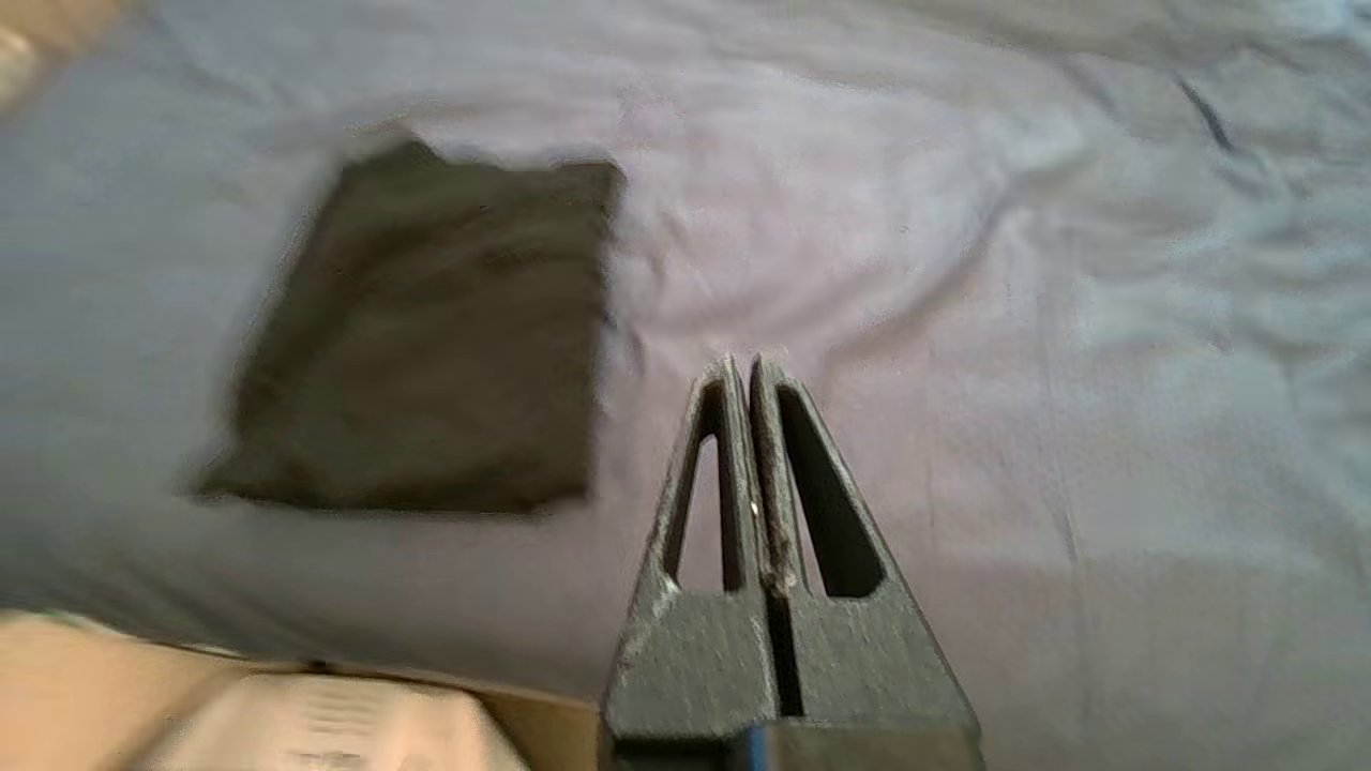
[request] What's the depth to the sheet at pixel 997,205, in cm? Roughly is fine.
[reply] 56 centimetres
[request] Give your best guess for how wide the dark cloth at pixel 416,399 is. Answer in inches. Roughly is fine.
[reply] 8 inches
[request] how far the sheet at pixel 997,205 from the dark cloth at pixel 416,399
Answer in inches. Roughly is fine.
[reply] 19 inches
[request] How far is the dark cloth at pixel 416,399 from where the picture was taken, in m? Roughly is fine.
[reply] 0.41 metres
